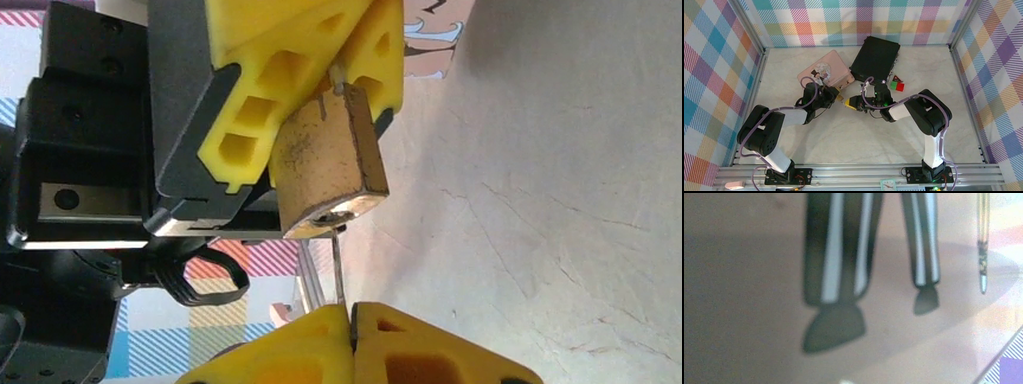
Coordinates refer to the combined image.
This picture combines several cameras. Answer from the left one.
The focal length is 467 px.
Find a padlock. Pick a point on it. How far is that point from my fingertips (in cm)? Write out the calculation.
Where the fingertips would meet: at (353, 330), depth ≈ 9.3 cm
Padlock: at (326, 168), depth ≈ 9.8 cm
Forward = object depth − fingertip depth = 9.8 − 9.3 = 0.5 cm
Right of the fingertips ≈ -0.6 cm
Down from the fingertips ≈ -3.2 cm
Straight-line distance = √(forward² + right² + down²) = √(0.5² + (-0.6)² + (-3.2)²) = 3.3 cm
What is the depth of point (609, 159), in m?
0.145
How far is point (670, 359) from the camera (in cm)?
12.3
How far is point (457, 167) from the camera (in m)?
0.240
